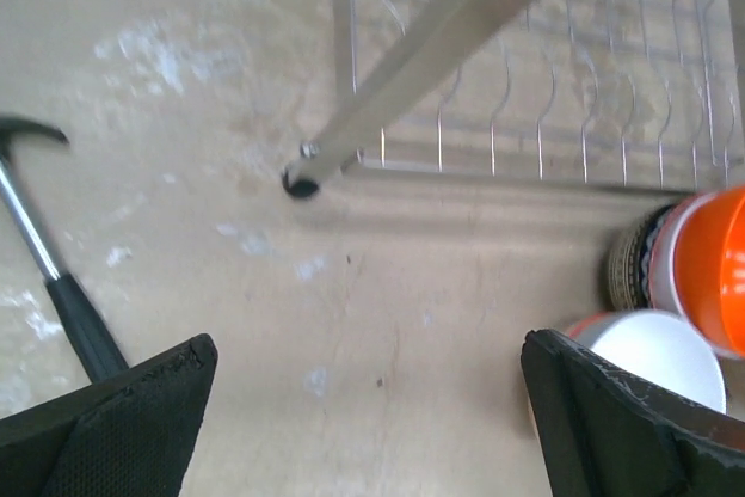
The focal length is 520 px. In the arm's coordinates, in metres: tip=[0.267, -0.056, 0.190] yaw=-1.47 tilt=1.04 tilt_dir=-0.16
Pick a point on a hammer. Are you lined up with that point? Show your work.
Hammer: at (35, 249)
Going straight down, the gripper lands at: (270, 337)
Error right in the picture ≈ -0.120 m
Error up in the picture ≈ 0.042 m
Picture right, in the arm's axes = (cos(yaw), sin(yaw)) = (cos(-1.47), sin(-1.47)) = (0.101, -0.995)
Picture up, in the arm's axes = (-sin(yaw), cos(yaw)) = (0.995, 0.101)
Move = error right × picture right + error up × picture up = -0.120 × (0.101, -0.995) + 0.042 × (0.995, 0.101) = (0.030, 0.124) m
New position = tip + move = (0.267, -0.056) + (0.030, 0.124) = (0.297, 0.068) m
Distance to move = √(0.030² + 0.124²) = 0.128 m
Lined up (within 0.02 m)? 0.128 ≥ 0.02, so no
